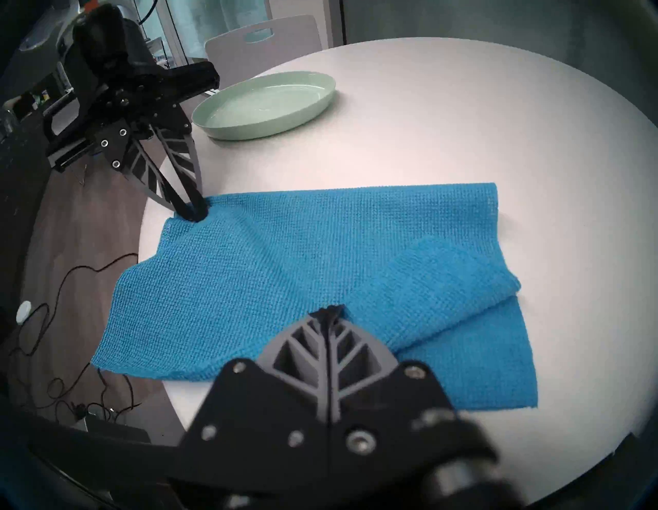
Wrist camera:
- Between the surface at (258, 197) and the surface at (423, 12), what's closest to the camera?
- The surface at (258, 197)
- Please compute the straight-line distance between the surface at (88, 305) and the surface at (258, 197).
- 1514mm
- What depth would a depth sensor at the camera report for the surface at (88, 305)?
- 1085mm
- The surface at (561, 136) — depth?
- 212mm
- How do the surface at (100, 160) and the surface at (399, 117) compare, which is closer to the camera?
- The surface at (399, 117)
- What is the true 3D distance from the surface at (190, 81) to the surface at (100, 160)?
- 3164mm
